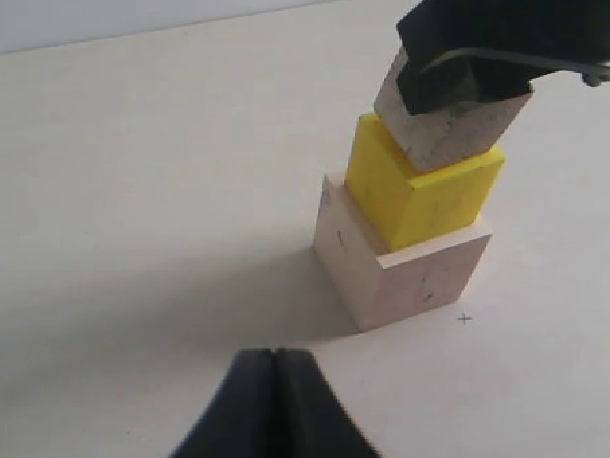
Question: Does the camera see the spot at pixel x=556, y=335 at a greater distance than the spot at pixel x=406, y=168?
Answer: yes

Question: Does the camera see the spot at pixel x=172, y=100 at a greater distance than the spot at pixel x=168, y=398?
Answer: yes

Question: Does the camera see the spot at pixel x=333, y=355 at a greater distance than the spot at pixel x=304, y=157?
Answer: no

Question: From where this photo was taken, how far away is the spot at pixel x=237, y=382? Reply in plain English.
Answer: Looks like 10.1 centimeters.

